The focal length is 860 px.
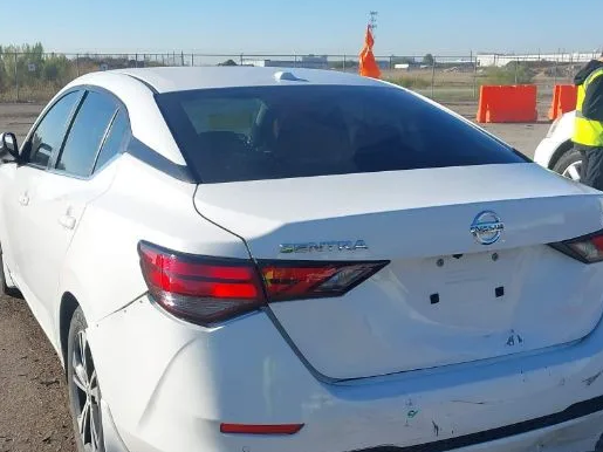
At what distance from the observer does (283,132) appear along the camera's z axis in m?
3.56

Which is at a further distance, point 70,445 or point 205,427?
point 70,445

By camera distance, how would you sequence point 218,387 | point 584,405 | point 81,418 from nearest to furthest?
1. point 218,387
2. point 584,405
3. point 81,418

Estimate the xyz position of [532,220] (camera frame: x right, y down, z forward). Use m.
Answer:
(0.75, -0.02, 2.84)

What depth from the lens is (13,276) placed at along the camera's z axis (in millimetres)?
5338

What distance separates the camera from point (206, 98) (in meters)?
3.77

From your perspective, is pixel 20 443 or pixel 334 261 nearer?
pixel 334 261

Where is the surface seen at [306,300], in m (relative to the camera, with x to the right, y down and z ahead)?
(0.01, 0.22, 2.55)

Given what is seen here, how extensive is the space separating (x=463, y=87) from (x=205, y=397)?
42.0 meters

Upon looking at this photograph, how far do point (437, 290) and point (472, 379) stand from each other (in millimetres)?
301

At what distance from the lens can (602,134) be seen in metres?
7.48

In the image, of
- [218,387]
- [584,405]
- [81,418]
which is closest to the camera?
[218,387]

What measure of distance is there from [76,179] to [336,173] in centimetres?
141

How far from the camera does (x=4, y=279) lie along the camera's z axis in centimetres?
602

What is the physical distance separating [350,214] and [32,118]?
2478 centimetres

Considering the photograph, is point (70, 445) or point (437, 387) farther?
point (70, 445)

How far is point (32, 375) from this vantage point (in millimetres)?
4676

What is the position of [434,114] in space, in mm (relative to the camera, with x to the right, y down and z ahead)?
(599, -502, 3930)

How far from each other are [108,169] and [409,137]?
1.27 metres

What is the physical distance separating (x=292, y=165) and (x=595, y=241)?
1112 millimetres

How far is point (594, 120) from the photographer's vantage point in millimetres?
7457

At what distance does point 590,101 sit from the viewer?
7.40 m

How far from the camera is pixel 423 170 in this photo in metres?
3.25
